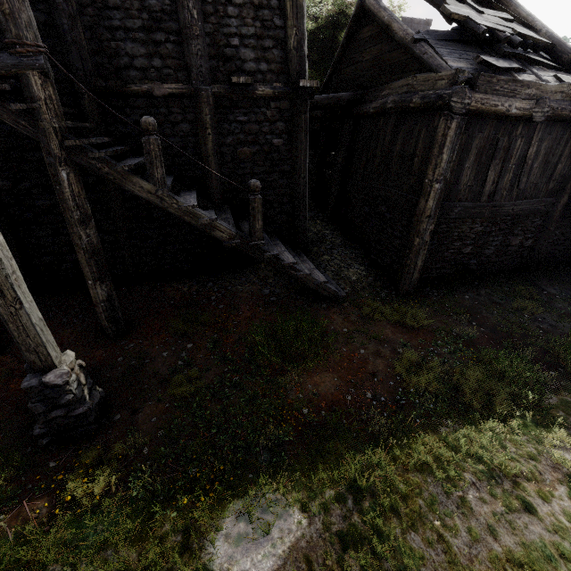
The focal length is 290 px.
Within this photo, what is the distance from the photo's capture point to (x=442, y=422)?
490 cm

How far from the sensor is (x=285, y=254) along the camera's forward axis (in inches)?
294

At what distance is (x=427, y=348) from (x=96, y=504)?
21.4 feet

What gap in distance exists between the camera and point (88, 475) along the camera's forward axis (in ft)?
13.3

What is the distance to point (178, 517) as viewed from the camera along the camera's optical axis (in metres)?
3.60

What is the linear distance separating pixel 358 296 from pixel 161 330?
5.27 metres

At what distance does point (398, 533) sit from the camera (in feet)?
11.4

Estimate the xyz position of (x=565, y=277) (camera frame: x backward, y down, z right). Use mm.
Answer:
(-9438, -251, 9246)

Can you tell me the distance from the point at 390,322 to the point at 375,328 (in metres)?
0.49

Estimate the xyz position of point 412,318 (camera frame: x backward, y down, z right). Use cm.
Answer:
(-734, 84, 327)

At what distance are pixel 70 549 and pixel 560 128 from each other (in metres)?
13.1

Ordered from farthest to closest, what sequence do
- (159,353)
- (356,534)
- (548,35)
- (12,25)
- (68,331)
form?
(548,35)
(68,331)
(159,353)
(12,25)
(356,534)

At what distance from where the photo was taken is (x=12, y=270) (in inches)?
137

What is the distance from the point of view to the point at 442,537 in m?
3.46

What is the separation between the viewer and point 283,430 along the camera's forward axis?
15.3 ft

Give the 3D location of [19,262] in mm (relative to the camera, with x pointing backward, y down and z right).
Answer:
(-7168, -571, -6686)

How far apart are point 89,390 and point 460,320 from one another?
8.36m

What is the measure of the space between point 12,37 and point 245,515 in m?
7.33

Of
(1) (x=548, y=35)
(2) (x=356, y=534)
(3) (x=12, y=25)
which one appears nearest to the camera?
(2) (x=356, y=534)

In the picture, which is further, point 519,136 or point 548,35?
point 548,35

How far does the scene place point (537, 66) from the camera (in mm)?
7840

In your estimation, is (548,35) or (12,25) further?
(548,35)
